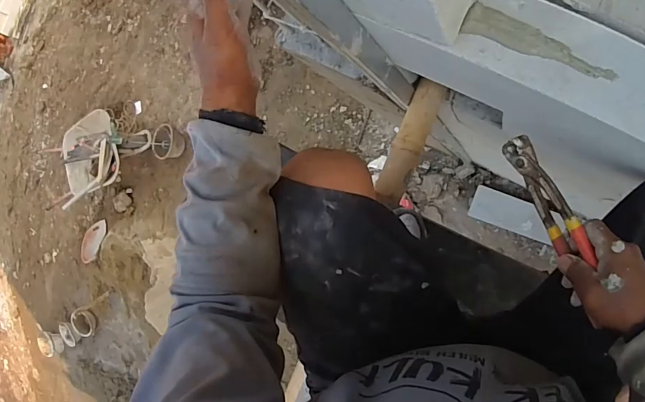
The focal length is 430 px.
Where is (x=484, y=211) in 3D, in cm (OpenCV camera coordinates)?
(94.2, 7.9, 242.5)

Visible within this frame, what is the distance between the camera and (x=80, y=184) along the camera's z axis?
3490 mm

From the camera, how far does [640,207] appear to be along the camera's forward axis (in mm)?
437

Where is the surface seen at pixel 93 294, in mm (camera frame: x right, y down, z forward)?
(-2412, 1076, 4032)

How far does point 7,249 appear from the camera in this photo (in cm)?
469.9

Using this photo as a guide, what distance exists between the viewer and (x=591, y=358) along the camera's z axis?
0.40 m

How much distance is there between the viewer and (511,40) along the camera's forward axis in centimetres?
38.6

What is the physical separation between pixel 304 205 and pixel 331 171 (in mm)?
38

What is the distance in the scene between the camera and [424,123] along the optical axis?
0.78 metres

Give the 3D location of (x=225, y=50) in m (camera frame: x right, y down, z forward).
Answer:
(-0.079, -0.115, 0.321)

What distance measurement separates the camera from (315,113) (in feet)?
10.06

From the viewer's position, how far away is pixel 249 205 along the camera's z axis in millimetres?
363

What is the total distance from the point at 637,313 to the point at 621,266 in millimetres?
46

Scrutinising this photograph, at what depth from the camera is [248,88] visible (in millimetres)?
355
